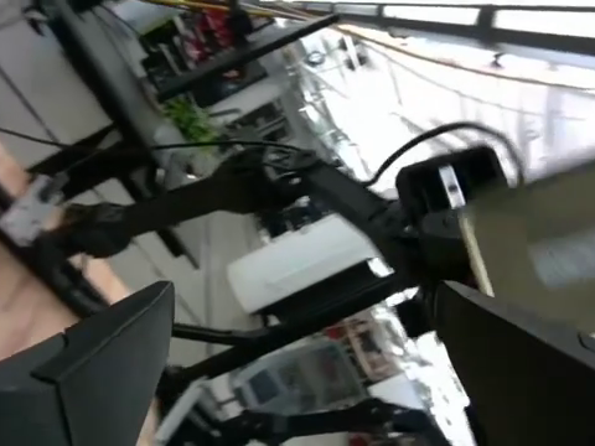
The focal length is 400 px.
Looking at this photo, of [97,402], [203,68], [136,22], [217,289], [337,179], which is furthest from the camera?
[217,289]

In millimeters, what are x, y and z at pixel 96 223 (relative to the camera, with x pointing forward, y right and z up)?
(574, -298, -1)

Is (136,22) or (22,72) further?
(22,72)

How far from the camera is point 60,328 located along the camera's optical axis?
1.977 ft

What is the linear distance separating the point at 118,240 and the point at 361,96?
494.7 cm

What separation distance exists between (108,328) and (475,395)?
8.0 cm

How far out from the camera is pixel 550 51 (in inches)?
61.70

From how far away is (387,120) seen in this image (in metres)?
5.11

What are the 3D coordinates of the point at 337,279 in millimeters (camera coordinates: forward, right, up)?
(4866, 476, -678)

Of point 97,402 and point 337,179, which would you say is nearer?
point 97,402

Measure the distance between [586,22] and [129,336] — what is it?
1828 mm

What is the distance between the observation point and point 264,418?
908mm

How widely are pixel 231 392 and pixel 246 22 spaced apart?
2.07 meters

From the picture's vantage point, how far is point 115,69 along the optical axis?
0.98 metres

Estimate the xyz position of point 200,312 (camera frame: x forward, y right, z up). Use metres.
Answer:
(3.503, -0.864, -0.796)

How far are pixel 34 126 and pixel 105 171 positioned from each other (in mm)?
1754

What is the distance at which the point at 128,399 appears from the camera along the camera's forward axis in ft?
0.25

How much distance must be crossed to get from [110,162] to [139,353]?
1043 millimetres

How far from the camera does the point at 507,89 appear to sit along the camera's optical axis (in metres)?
3.12

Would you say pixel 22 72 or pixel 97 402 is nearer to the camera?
pixel 97 402

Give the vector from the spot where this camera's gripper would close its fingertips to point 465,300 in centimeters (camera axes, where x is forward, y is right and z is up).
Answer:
(-1.5, 3.6, 0.2)

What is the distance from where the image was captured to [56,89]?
106.40 inches

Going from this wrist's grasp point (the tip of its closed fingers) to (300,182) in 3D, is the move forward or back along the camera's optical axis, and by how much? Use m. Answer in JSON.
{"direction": "forward", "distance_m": 0.405}

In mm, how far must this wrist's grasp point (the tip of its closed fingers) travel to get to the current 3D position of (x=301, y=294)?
4773

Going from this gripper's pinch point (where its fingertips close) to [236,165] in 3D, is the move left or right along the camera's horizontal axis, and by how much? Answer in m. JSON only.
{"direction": "left", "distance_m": 0.085}

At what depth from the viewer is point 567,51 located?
1503 millimetres

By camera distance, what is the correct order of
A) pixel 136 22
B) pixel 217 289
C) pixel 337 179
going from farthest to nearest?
pixel 217 289 → pixel 136 22 → pixel 337 179
